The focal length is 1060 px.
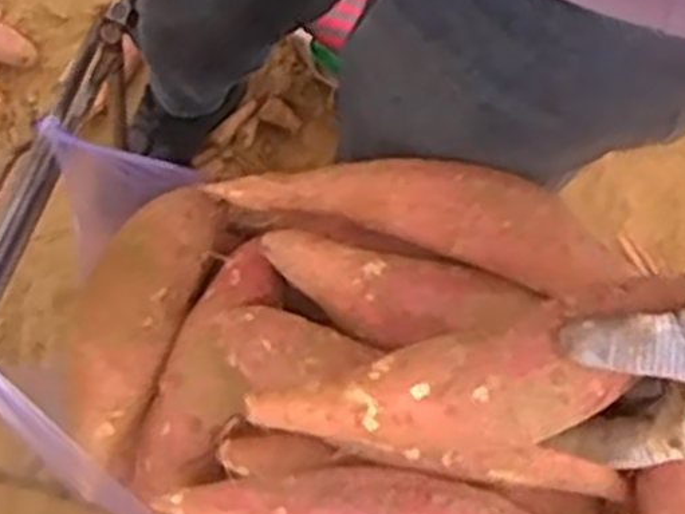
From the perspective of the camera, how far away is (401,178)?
0.611 metres

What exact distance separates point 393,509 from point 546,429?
0.325 feet

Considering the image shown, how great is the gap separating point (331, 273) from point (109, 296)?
0.437 feet

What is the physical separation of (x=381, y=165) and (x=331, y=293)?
0.081m

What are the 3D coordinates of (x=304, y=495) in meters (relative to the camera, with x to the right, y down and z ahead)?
(-0.020, 0.118, 0.537)

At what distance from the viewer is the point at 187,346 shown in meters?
0.613

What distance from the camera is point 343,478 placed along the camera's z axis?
0.545 m

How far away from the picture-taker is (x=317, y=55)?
1.195 meters

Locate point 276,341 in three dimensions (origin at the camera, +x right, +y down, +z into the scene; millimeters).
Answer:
(-36, 45, 574)

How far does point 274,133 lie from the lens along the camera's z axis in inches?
52.61

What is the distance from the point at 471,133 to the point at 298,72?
78.0 centimetres

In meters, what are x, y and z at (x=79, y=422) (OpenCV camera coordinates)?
(-0.153, 0.097, 0.613)

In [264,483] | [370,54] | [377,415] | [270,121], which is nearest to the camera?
[377,415]

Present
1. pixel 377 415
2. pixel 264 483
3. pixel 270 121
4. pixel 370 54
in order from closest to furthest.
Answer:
1. pixel 377 415
2. pixel 264 483
3. pixel 370 54
4. pixel 270 121

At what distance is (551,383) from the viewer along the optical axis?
1.543 feet

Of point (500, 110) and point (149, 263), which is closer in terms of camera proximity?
point (500, 110)

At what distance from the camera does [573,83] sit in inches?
20.20

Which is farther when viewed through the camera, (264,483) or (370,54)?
(370,54)

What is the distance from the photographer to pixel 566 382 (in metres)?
0.471

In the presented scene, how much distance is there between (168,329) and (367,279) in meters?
0.127

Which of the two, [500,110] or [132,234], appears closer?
[500,110]

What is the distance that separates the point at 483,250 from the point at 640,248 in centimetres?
81.8

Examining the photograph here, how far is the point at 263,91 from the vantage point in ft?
4.382
